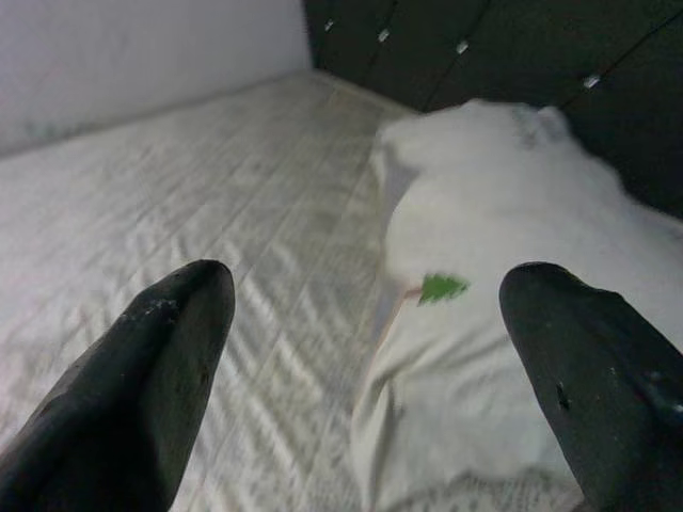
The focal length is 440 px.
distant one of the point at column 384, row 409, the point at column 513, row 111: The point at column 513, row 111
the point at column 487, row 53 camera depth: 33.1 inches
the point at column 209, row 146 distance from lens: 42.3 inches
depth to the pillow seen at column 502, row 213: 18.1 inches
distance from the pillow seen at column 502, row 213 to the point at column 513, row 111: 11.1 inches
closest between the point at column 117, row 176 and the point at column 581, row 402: The point at column 581, row 402
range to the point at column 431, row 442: 15.8 inches
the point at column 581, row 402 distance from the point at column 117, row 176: 43.5 inches
